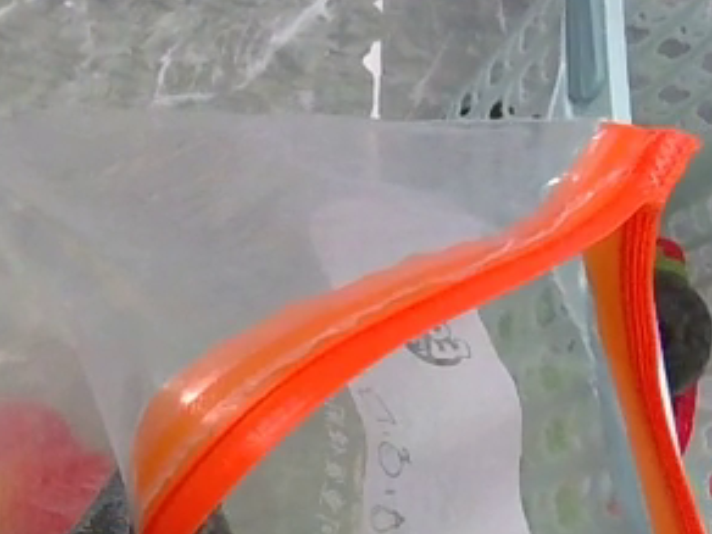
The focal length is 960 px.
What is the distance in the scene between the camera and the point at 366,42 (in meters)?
0.503

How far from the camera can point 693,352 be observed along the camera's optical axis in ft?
1.419

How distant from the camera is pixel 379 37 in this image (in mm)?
508

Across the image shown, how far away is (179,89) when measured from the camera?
436mm

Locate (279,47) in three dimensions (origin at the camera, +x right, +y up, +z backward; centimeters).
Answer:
(-3.8, 10.5, -47.4)

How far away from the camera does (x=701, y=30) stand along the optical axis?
0.440 metres

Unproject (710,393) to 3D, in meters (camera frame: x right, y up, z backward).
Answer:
(0.165, -0.061, -0.475)

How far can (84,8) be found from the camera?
0.429 meters

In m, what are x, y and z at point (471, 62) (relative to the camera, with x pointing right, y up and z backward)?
(0.059, 0.107, -0.532)

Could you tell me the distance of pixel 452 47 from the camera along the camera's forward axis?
530mm

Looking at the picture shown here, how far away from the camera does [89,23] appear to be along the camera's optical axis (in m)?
0.427

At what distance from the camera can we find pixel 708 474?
1.525 ft
